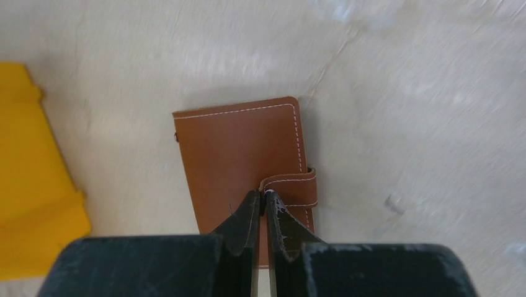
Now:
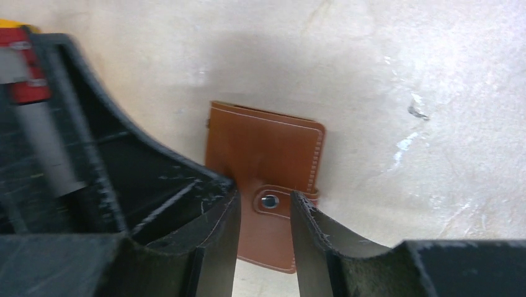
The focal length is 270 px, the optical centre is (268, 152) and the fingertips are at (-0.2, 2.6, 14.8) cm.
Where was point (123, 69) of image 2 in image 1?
[108, 119]
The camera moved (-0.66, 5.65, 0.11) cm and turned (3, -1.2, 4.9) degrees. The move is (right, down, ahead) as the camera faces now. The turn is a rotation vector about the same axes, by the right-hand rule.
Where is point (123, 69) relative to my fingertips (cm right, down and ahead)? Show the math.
In image 1: (108, 119)
Lens distortion: small
With the camera's turn undone = (108, 119) rotated by (-3, 1.2, -4.9) degrees = (115, 147)
Shift in y = 147 − 69 = 78 px
Pixels from centre = 147 − 152 = -5 px
Depth = (focal length × move down − pixels from centre × move ahead) ÷ shift = (270 × 5.65 − (-5) × 0.11) ÷ 78 = (1525.5 − (-0.55)) ÷ 78 = 1526.05 ÷ 78 = 19.6 cm
Right of the camera = (x − centre x) × depth ÷ focal length = (123 − 268) × 19.6 ÷ 270 = -10.5 cm
Down from the camera = (y − centre y) × depth ÷ focal length = (69 − 152) × 19.6 ÷ 270 = -6.0 cm
From the fingertips = (right, down, depth) − fingertips = (-10.5, -6.0, 19.6) − (-0.2, 2.6, 14.8) = (-10.3, -8.6, 4.8) cm
Would the fingertips close on that exact spot? no
